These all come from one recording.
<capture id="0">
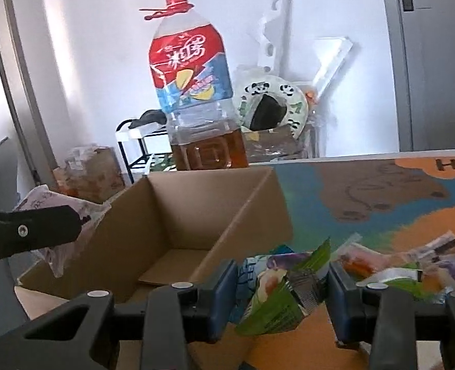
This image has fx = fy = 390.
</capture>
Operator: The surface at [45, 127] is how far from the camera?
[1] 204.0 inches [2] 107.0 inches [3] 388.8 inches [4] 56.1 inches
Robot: [2] 107.0 inches
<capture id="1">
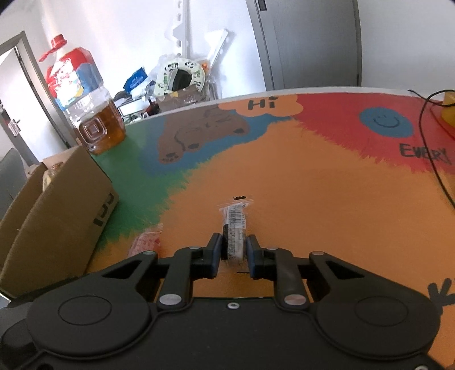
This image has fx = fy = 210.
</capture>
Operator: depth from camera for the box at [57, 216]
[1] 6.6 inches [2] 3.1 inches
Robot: [1] 6.6 inches
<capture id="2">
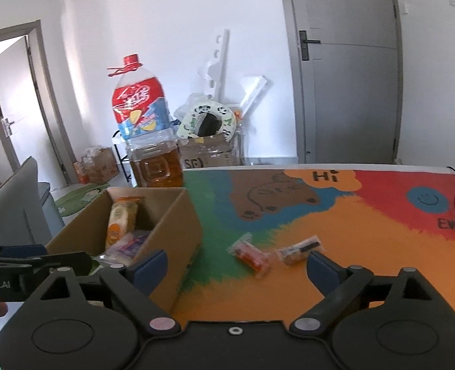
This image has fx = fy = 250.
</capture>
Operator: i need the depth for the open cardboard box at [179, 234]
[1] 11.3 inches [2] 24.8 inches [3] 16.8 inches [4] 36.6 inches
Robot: [1] 11.3 inches
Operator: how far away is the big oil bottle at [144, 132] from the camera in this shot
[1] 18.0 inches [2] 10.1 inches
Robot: [1] 18.0 inches
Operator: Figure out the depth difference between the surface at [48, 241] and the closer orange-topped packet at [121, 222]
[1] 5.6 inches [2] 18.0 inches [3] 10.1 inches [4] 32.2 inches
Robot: [3] 10.1 inches
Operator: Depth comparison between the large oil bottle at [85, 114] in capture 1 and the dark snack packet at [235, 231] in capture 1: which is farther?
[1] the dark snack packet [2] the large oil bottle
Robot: [2] the large oil bottle
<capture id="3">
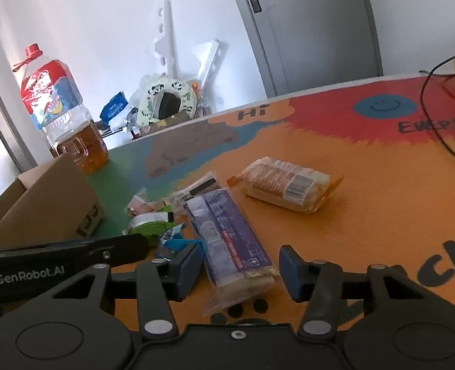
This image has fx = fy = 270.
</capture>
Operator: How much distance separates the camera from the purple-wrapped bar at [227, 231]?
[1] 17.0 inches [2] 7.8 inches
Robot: [2] 7.8 inches
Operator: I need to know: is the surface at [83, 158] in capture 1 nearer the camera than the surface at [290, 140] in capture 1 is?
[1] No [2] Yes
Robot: [2] Yes
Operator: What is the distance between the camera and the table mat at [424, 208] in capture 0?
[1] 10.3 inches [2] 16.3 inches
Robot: [2] 16.3 inches
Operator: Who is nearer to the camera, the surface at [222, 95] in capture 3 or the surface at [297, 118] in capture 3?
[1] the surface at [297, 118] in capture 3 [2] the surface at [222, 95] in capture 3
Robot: [1] the surface at [297, 118] in capture 3
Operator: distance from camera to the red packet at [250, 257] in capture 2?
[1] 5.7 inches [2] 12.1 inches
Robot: [2] 12.1 inches
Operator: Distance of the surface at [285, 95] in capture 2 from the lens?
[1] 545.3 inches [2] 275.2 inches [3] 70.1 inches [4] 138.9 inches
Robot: [3] 70.1 inches
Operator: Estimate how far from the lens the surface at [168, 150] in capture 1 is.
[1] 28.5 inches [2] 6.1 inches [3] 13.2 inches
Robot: [3] 13.2 inches
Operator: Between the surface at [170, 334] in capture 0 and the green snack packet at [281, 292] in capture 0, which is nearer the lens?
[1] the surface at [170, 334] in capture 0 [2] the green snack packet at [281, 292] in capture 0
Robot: [1] the surface at [170, 334] in capture 0
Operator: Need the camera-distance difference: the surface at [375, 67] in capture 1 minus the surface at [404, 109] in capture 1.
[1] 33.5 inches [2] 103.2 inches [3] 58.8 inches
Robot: [1] 33.5 inches
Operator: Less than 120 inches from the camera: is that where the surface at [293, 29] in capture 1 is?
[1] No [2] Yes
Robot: [2] Yes
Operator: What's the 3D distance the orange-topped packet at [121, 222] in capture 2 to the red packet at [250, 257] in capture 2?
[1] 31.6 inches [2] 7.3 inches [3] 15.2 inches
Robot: [2] 7.3 inches
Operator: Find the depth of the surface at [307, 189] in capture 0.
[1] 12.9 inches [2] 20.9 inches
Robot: [2] 20.9 inches
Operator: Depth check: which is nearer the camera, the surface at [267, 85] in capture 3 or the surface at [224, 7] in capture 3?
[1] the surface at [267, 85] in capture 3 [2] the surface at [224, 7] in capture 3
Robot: [2] the surface at [224, 7] in capture 3
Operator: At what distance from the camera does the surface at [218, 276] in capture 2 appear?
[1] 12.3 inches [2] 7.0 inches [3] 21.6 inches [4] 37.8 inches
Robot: [1] 12.3 inches
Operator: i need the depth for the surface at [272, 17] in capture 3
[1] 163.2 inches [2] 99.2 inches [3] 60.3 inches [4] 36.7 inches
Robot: [3] 60.3 inches
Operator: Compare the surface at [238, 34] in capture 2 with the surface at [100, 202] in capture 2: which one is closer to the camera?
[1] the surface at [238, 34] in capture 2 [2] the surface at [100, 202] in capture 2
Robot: [2] the surface at [100, 202] in capture 2
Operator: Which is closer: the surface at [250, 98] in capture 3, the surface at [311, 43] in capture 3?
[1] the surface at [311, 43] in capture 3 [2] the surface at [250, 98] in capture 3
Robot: [1] the surface at [311, 43] in capture 3
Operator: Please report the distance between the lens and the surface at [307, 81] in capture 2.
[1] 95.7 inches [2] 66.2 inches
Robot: [2] 66.2 inches
